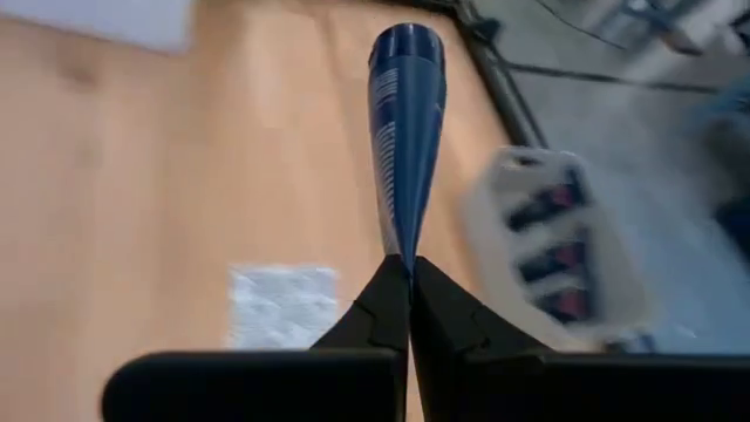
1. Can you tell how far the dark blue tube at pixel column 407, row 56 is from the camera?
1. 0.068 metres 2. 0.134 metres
2.
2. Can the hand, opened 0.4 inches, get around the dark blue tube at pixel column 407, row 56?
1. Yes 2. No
2.
